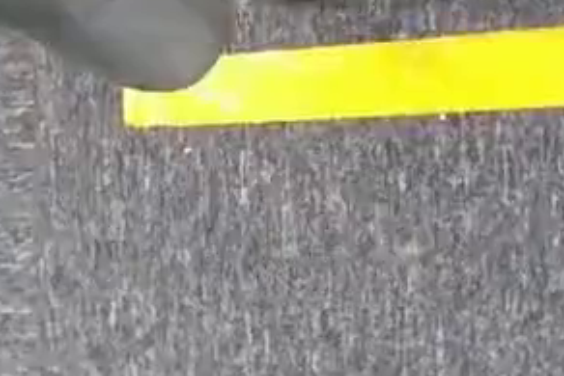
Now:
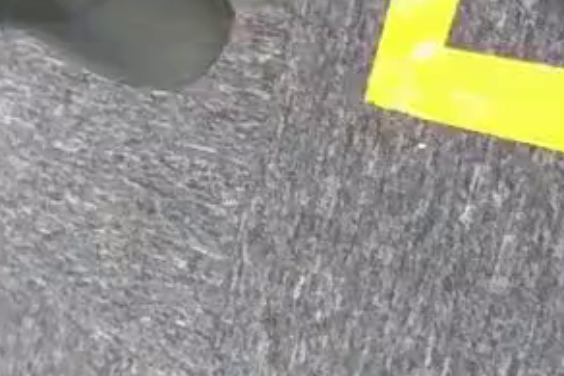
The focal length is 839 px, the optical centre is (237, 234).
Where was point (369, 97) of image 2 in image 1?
[128, 121]
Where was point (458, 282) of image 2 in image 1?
[255, 259]
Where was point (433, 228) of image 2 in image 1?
[219, 219]
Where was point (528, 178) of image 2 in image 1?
[286, 150]
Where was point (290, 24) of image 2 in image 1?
[35, 74]
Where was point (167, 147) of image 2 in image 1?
out of view
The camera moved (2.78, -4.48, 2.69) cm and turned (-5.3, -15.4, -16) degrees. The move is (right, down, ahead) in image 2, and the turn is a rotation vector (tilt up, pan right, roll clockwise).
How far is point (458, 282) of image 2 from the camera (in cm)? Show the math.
Match in image 1: (255, 259)
Lens distortion: small
With the camera's turn undone = (255, 259) rotated by (5.3, 15.4, 16) degrees = (488, 218)
Shift in y = 218 - 282 = -64 px
Pixels from centre = 218 - 234 = -16 px
Depth = (focal length * move down - pixels from centre * move ahead) / shift = (839 * (-4.48) - (-16) * 2.69) / (-64) = (-3758.72 - (-43.04)) / (-64) = -3715.68 / (-64) = 58.1 cm
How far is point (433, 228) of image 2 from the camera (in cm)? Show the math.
Match in image 1: (219, 219)
Lens distortion: small
With the camera's turn undone = (219, 219) rotated by (5.3, 15.4, 16) degrees = (463, 168)
Shift in y = 168 - 228 = -60 px
Pixels from centre = 168 - 234 = -66 px
Depth = (focal length * move down - pixels from centre * move ahead) / shift = (839 * (-4.48) - (-66) * 2.69) / (-60) = (-3758.72 - (-177.54)) / (-60) = -3581.18 / (-60) = 59.7 cm
